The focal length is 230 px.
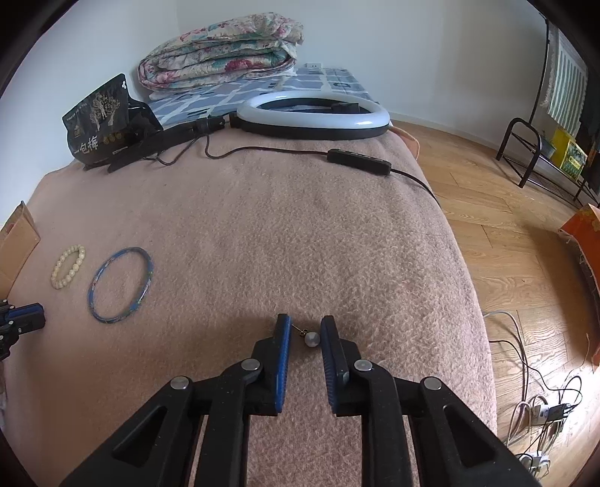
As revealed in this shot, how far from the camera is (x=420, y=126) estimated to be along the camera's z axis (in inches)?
47.32

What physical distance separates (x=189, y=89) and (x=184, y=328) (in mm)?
1082

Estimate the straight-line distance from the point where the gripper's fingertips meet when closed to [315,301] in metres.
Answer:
0.01

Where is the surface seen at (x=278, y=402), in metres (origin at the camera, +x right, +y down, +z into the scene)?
(-0.007, 0.046, 0.064)

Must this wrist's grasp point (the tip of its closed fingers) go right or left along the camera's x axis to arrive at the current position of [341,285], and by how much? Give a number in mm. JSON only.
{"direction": "right", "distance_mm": 23}

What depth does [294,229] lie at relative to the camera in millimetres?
170

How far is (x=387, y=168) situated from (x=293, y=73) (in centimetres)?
89.8

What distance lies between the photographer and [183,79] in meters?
0.68

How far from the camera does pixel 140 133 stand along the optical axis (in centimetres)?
26.7

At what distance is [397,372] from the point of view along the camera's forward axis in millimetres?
107

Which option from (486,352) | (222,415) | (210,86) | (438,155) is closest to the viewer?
(222,415)

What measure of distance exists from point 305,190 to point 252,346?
140 mm

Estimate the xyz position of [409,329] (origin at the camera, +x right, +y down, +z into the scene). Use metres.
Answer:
(0.063, 0.041, 0.121)

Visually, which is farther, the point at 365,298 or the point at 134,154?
the point at 134,154

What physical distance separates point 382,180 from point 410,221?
6.0 cm

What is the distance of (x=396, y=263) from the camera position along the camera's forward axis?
15.0 cm

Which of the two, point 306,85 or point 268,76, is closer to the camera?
point 306,85

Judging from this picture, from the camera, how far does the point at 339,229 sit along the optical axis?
169mm

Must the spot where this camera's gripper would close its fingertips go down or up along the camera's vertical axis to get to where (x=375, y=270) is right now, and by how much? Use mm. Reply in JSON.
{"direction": "up", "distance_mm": 29}

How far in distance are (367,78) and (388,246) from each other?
1423 mm

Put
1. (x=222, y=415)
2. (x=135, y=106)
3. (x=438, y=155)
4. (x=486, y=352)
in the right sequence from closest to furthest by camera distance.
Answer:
1. (x=222, y=415)
2. (x=486, y=352)
3. (x=135, y=106)
4. (x=438, y=155)

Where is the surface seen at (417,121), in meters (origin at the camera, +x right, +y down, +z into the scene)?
(0.773, -0.928, 1.195)

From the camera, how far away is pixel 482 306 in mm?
462

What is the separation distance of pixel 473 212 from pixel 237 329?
2.991ft

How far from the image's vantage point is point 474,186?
79.2cm

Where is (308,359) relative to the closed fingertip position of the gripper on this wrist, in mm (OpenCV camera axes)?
(3, 16, -15)

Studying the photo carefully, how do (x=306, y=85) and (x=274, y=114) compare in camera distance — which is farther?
(x=306, y=85)
